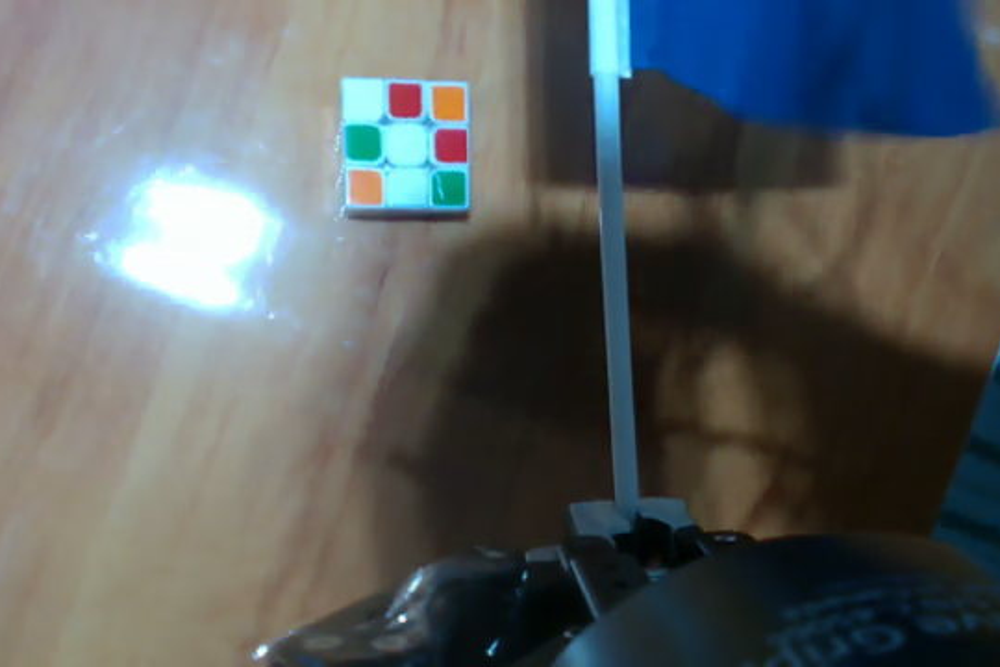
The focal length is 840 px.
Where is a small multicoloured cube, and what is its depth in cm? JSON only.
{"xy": [406, 117], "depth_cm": 36.2}
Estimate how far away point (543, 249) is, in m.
0.438
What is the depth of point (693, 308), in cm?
45.6
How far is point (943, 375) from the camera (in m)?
0.491
